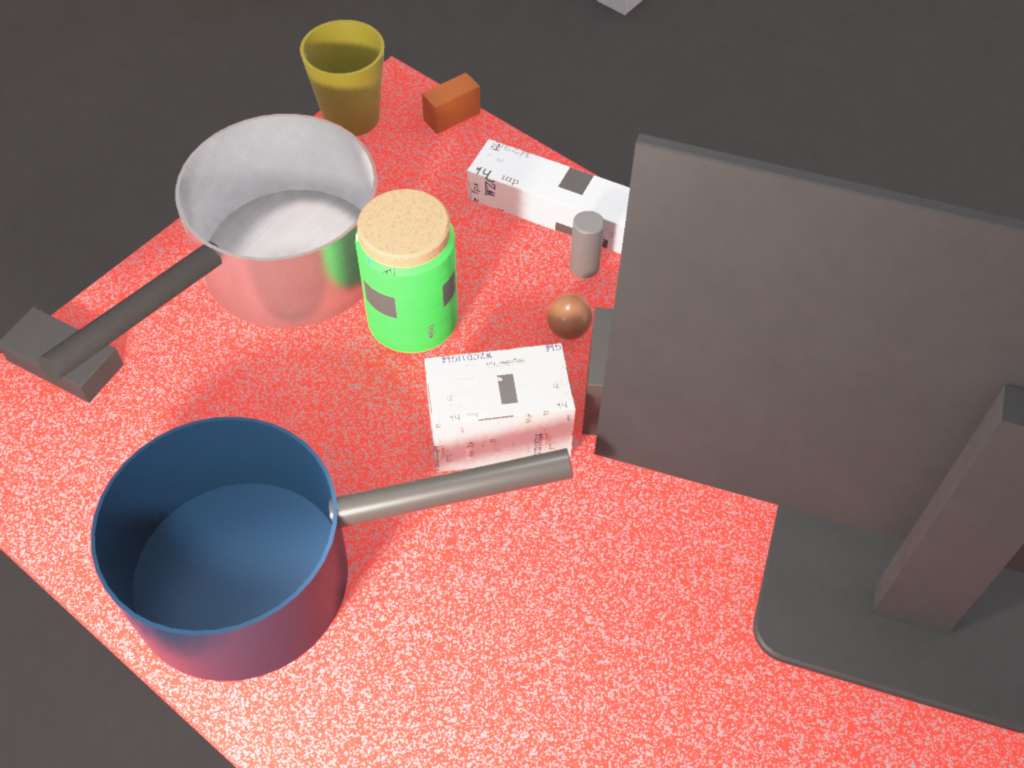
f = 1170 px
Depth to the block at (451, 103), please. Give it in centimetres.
113.9

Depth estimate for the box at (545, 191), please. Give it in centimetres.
106.5

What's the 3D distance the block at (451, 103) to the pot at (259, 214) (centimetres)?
21.7

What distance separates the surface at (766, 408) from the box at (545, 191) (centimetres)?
39.3

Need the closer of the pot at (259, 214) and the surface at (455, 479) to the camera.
surface at (455, 479)

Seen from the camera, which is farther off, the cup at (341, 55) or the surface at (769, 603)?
cup at (341, 55)

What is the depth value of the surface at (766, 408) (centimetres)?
74.8

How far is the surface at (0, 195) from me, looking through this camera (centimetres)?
215.7

